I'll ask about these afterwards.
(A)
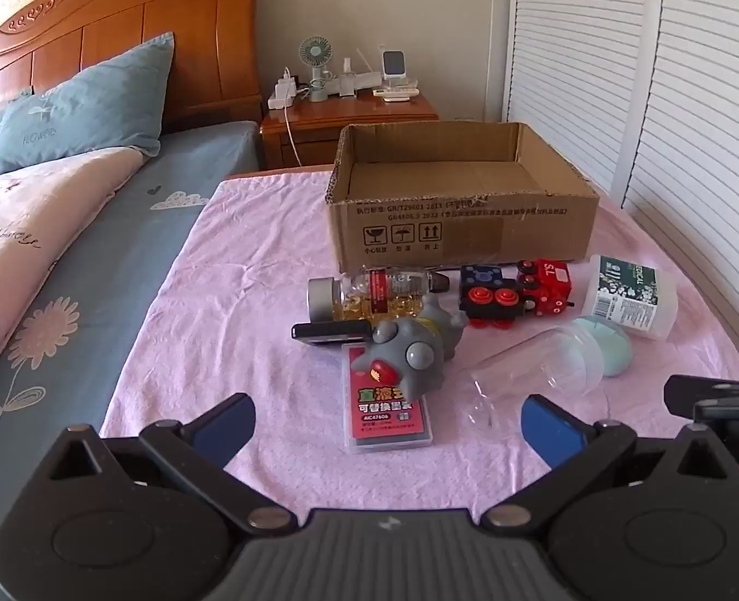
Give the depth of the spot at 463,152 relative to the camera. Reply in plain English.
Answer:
Looking through the camera, the spot at 463,152 is about 21.3 inches away.
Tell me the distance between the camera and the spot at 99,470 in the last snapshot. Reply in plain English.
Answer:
In camera coordinates, the spot at 99,470 in the last snapshot has a depth of 2.6 inches.
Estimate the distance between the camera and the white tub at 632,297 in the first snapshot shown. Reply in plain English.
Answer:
The white tub at 632,297 in the first snapshot shown is at a depth of 11.0 inches.
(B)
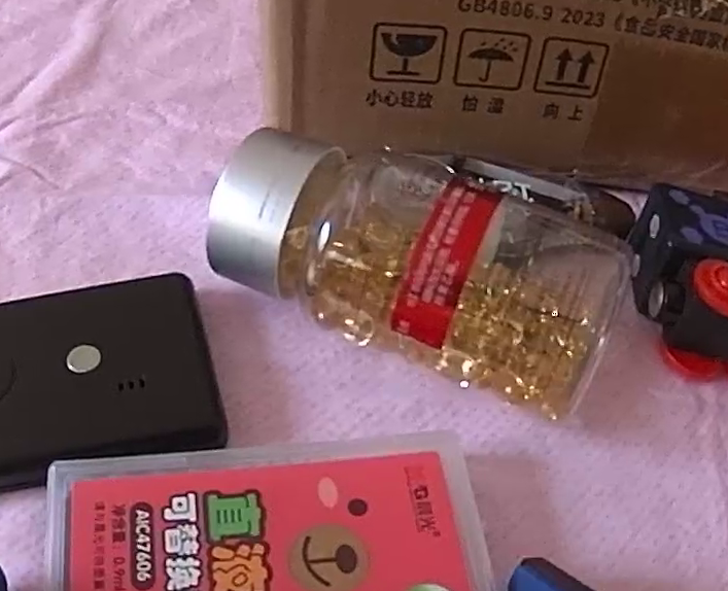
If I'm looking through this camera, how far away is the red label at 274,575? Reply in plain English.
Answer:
The distance from the camera to the red label at 274,575 is 5.4 inches.
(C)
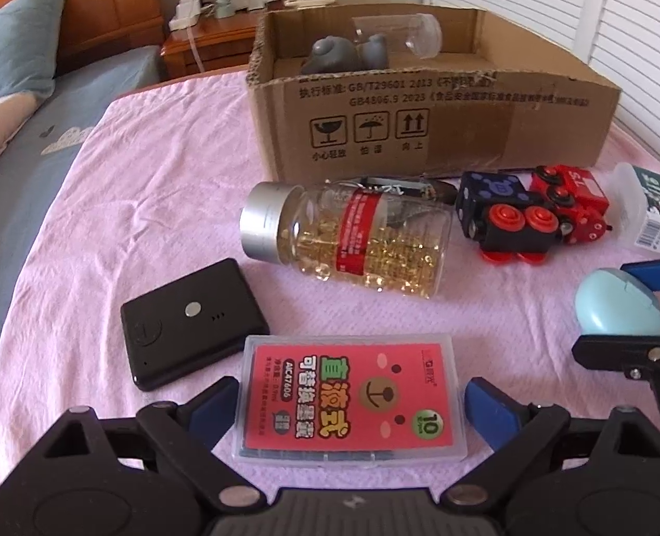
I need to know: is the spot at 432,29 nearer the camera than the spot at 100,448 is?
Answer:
No.
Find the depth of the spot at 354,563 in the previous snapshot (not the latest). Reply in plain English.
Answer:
In camera coordinates, the spot at 354,563 in the previous snapshot (not the latest) has a depth of 5.5 inches.
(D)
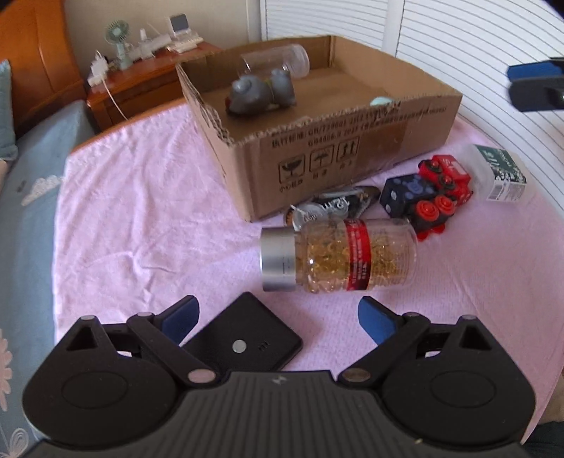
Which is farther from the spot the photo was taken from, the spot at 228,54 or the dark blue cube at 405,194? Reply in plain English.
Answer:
Comparing the dark blue cube at 405,194 and the spot at 228,54, the more distant object is the spot at 228,54.
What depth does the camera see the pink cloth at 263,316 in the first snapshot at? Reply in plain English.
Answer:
The camera's distance to the pink cloth at 263,316 in the first snapshot comes out to 13.7 inches.
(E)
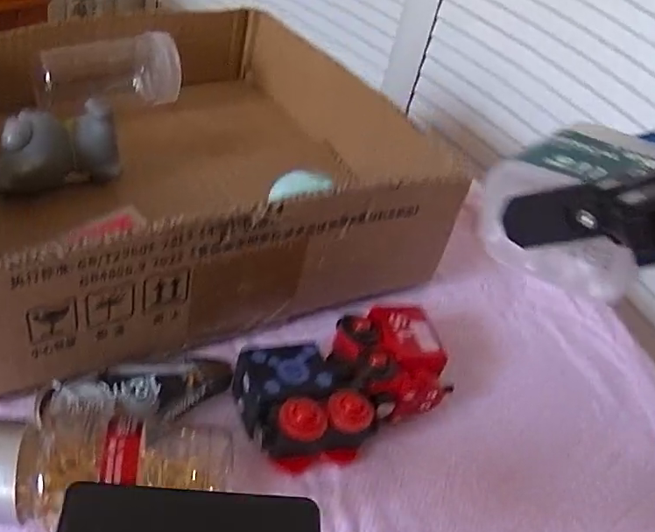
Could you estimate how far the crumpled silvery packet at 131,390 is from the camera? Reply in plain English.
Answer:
The crumpled silvery packet at 131,390 lies at roughly 10.2 inches from the camera.
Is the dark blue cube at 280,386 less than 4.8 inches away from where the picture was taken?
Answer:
No.
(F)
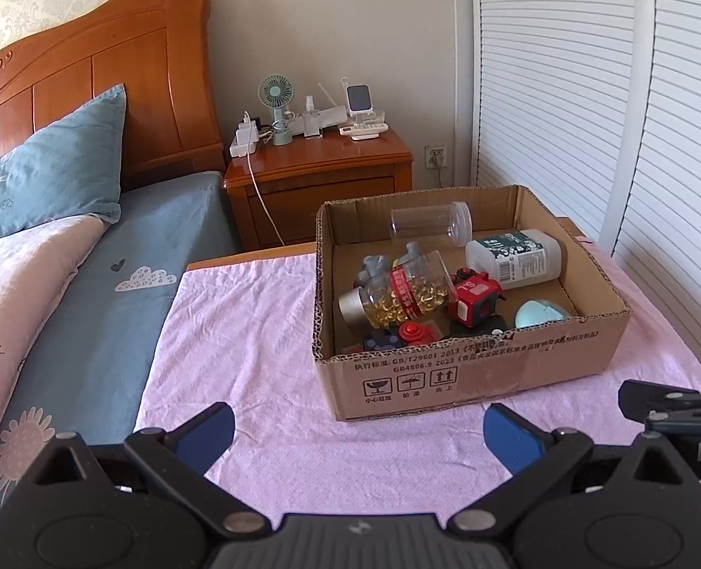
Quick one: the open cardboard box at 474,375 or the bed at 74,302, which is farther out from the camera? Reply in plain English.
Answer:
Checking the bed at 74,302 against the open cardboard box at 474,375, the farther from the camera turns out to be the bed.
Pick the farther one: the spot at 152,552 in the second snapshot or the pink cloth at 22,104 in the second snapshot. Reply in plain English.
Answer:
Given the spot at 152,552 in the second snapshot and the pink cloth at 22,104 in the second snapshot, the farther one from the lens is the pink cloth at 22,104 in the second snapshot.
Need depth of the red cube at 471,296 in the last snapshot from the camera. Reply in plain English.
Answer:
From where the picture was taken, the red cube at 471,296 in the last snapshot is about 12.6 inches away.
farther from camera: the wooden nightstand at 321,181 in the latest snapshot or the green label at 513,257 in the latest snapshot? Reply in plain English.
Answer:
Between the wooden nightstand at 321,181 in the latest snapshot and the green label at 513,257 in the latest snapshot, the one lying at greater depth is the wooden nightstand.
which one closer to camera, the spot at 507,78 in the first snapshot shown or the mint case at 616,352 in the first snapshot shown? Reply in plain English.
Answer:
The nearer to the camera, of the spot at 507,78 in the first snapshot shown and the mint case at 616,352 in the first snapshot shown, is the mint case at 616,352 in the first snapshot shown.
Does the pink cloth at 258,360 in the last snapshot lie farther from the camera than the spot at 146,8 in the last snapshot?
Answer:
No.
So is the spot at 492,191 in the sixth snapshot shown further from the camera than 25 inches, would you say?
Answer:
No.
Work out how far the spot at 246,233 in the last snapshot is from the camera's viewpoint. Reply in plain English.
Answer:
The range from the camera to the spot at 246,233 in the last snapshot is 39.5 inches.
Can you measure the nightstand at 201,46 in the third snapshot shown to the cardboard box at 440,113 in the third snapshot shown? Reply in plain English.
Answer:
The cardboard box at 440,113 in the third snapshot shown lies at a distance from the nightstand at 201,46 in the third snapshot shown of about 30.9 inches.
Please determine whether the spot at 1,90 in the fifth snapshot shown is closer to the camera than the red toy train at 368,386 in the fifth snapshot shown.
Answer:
No.
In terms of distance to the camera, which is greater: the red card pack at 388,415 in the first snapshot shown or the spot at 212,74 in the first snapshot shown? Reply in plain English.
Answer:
Comparing how far the red card pack at 388,415 in the first snapshot shown and the spot at 212,74 in the first snapshot shown are from the camera, the farther is the spot at 212,74 in the first snapshot shown.
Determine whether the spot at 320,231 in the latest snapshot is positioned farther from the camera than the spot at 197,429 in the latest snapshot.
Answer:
Yes.
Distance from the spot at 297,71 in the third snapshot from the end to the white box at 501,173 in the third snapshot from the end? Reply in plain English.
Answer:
The 3D distance between the white box at 501,173 in the third snapshot from the end and the spot at 297,71 in the third snapshot from the end comes to 11.3 inches.
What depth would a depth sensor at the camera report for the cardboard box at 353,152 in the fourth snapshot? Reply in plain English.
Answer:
The cardboard box at 353,152 in the fourth snapshot appears at a camera distance of 7.4 inches.
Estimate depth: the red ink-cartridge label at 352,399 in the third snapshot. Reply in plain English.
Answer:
The camera is separated from the red ink-cartridge label at 352,399 in the third snapshot by 5.5 inches.
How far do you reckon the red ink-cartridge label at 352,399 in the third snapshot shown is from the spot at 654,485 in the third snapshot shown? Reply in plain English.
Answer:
Straight-line distance, the red ink-cartridge label at 352,399 in the third snapshot shown to the spot at 654,485 in the third snapshot shown: 4.3 inches.
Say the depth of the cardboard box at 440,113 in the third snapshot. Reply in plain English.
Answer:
The range from the camera to the cardboard box at 440,113 in the third snapshot is 8.1 inches.
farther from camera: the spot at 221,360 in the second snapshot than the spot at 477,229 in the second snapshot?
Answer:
Yes.
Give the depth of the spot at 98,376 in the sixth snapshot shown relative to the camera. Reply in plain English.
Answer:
The camera is separated from the spot at 98,376 in the sixth snapshot shown by 18.6 inches.
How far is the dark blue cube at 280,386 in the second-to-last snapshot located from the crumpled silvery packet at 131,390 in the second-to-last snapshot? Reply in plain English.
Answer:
A straight line from the dark blue cube at 280,386 in the second-to-last snapshot to the crumpled silvery packet at 131,390 in the second-to-last snapshot would be 2.4 inches long.
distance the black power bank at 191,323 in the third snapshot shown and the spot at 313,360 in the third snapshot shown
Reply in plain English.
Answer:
The distance of the black power bank at 191,323 in the third snapshot shown from the spot at 313,360 in the third snapshot shown is about 2.4 inches.
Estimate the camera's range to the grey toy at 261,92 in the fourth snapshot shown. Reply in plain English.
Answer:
From where the picture was taken, the grey toy at 261,92 in the fourth snapshot shown is about 9.0 inches away.
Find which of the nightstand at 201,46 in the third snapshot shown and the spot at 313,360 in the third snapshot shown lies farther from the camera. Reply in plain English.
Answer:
Between the nightstand at 201,46 in the third snapshot shown and the spot at 313,360 in the third snapshot shown, the greater distance from the camera belongs to the nightstand at 201,46 in the third snapshot shown.
